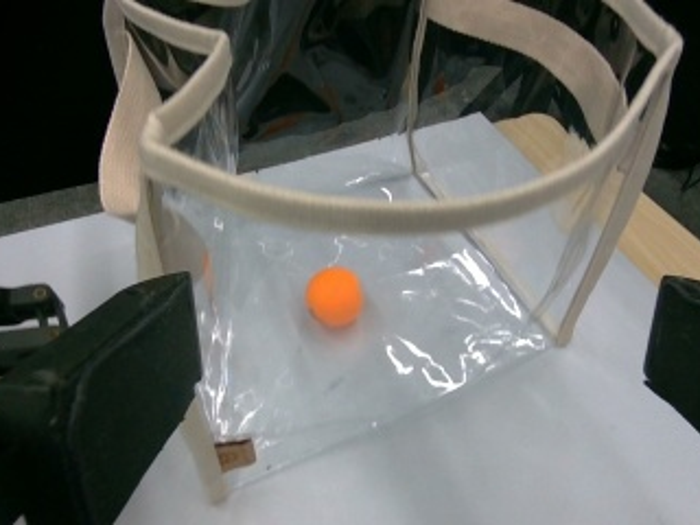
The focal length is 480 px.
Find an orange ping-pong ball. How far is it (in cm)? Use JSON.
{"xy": [333, 289], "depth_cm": 32.1}
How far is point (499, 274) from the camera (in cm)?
37.2
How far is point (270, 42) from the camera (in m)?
0.30
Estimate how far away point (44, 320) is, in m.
0.22
